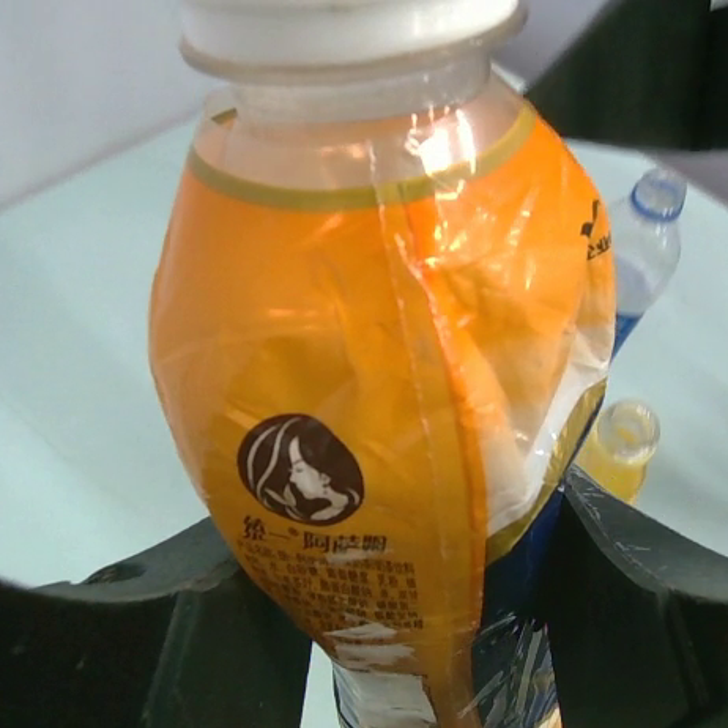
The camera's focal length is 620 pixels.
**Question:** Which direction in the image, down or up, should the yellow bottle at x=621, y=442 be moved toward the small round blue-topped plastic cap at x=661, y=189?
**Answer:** up

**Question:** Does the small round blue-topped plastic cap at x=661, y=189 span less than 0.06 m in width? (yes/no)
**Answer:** yes

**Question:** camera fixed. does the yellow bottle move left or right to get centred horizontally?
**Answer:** left

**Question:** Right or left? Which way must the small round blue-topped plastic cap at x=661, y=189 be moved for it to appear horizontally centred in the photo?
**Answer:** left

